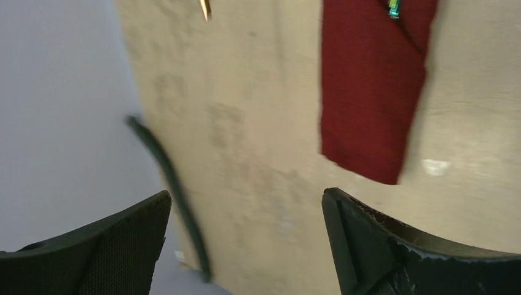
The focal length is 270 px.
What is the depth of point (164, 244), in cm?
65.0
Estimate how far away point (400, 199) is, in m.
0.255
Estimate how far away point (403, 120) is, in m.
0.213
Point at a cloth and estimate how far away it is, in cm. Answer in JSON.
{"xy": [375, 45], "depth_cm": 20.2}
